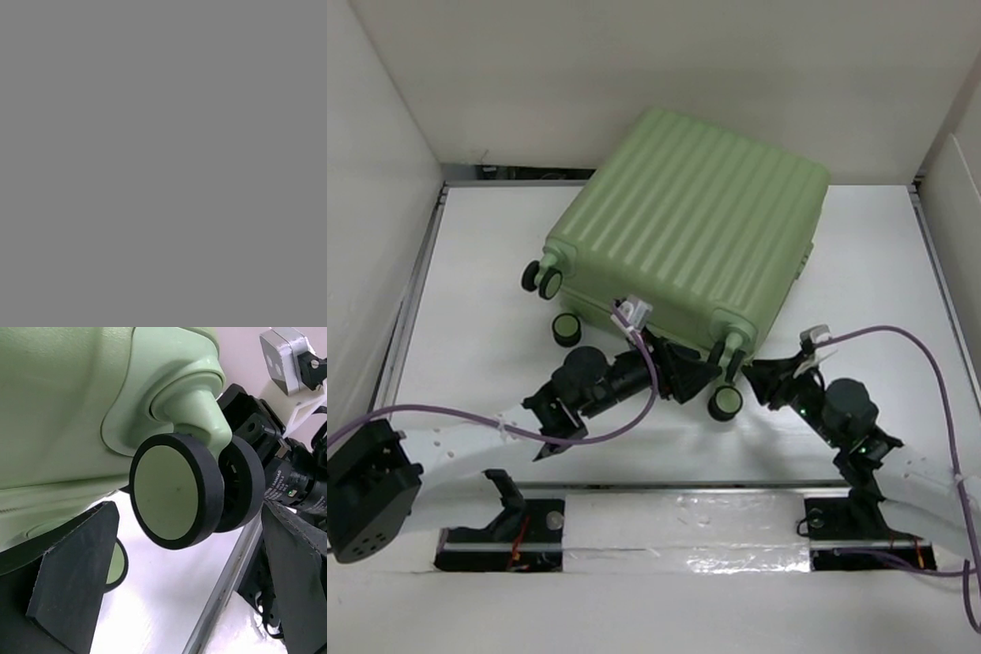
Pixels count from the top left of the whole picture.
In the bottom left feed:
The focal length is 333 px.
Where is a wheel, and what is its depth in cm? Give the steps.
Pixel: (178, 487)
Opposite edges: (160, 435), (193, 545)
Apparent size = sqrt((193 - 160)**2 + (545 - 435)**2) = 115 px
Actual size ~ 5.2 cm
Distance = focal length * actual size / apparent size = 333 * 5.2 / 115 = 15.1 cm
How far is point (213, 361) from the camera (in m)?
0.15
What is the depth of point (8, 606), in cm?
6.6
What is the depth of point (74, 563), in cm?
9.9
